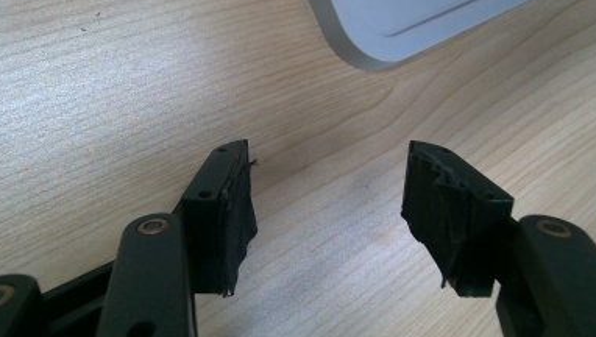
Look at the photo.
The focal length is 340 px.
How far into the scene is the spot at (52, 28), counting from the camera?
about 9.4 cm
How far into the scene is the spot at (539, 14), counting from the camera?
about 17.3 cm
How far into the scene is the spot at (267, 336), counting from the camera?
about 12.0 cm
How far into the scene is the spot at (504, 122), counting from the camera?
about 16.5 cm
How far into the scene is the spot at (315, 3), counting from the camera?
about 12.1 cm
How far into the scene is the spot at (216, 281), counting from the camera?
about 7.7 cm
